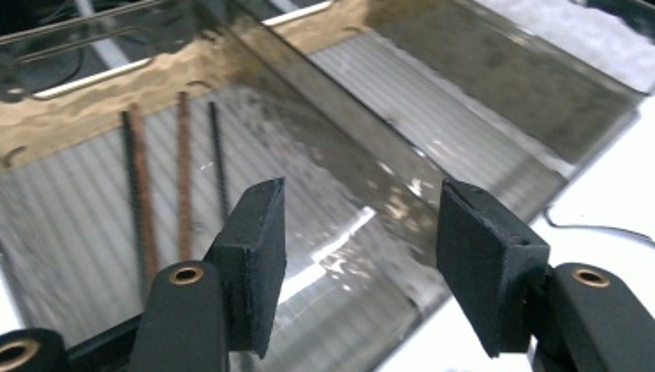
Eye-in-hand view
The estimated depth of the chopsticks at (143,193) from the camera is 250 millimeters.
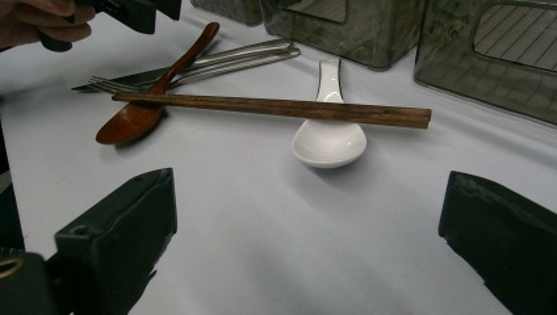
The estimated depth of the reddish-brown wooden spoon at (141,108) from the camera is 238 millimeters.
